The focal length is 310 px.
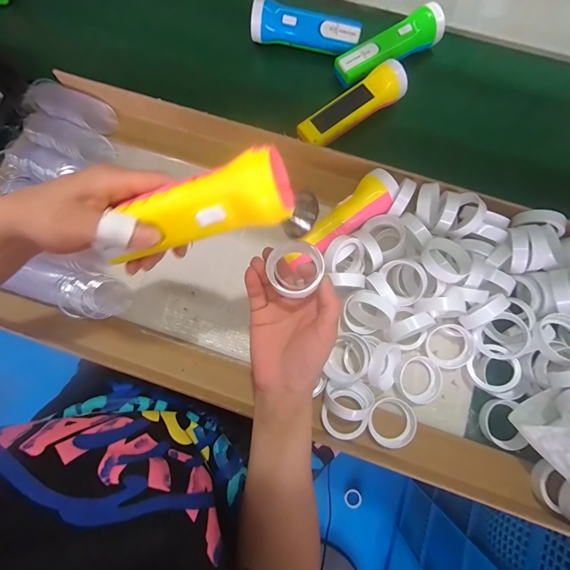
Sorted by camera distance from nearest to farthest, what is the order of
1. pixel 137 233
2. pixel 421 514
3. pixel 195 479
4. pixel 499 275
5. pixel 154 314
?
1. pixel 137 233
2. pixel 195 479
3. pixel 499 275
4. pixel 154 314
5. pixel 421 514

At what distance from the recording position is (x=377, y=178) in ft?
1.237

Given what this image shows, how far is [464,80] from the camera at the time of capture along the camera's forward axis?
449 mm

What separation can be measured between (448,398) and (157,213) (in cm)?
37.9

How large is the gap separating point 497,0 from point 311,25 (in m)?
0.319

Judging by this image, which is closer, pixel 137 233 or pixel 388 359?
pixel 137 233

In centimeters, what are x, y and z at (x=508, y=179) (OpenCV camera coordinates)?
(33.4, -15.8, 46.4)

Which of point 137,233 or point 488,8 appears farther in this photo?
point 488,8

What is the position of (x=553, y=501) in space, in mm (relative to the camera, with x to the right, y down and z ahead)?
(291, 234, 335)

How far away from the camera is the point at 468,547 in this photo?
0.640 m

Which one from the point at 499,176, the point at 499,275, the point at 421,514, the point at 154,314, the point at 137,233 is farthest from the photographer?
the point at 421,514

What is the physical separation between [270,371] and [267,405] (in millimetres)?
31

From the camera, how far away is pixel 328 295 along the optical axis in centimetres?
28.1

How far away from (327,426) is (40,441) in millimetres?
265

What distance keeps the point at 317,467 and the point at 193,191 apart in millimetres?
427

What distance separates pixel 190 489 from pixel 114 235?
20.7 cm

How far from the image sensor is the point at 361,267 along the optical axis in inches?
15.05

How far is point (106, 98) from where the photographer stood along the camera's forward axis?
42.1 centimetres

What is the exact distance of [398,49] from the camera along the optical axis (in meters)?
0.455

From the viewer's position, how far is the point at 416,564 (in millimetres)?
793

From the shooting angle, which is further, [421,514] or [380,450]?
[421,514]

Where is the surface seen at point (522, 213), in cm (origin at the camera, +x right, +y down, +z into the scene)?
(28.6, -8.6, 37.3)

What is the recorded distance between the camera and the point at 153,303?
401 mm
